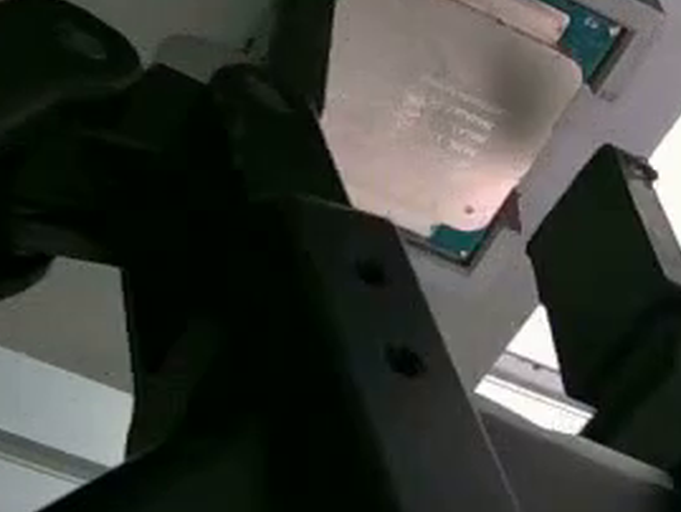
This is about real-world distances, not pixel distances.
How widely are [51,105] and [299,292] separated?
0.03 meters

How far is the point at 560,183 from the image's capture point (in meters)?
0.19

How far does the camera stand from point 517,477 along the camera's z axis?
8.3 centimetres

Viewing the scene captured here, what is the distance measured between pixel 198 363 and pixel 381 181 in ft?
0.28

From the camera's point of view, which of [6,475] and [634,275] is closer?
[634,275]

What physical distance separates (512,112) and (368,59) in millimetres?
26

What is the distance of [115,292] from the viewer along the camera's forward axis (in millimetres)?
214

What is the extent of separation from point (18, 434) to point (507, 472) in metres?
0.19

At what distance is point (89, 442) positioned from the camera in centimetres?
25.1

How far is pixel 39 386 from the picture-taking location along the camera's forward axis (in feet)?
0.79

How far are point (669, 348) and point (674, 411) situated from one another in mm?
13

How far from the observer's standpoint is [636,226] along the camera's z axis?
13.2 centimetres

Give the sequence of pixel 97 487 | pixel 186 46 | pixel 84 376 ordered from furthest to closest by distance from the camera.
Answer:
1. pixel 84 376
2. pixel 186 46
3. pixel 97 487

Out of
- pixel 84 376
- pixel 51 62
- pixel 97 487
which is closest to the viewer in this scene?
pixel 97 487

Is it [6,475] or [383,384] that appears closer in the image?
[383,384]

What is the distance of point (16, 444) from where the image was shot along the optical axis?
0.840 ft

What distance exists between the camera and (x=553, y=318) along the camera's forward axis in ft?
0.46

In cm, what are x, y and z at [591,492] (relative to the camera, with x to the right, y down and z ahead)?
(2.1, 2.0, 8.6)

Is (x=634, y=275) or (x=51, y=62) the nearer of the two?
(x=51, y=62)

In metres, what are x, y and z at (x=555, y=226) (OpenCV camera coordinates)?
(0.032, -0.004, 0.149)

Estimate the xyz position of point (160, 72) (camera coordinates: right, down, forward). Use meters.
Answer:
(-0.021, -0.021, 0.116)

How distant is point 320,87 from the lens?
0.12 metres

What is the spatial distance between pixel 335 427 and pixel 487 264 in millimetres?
131
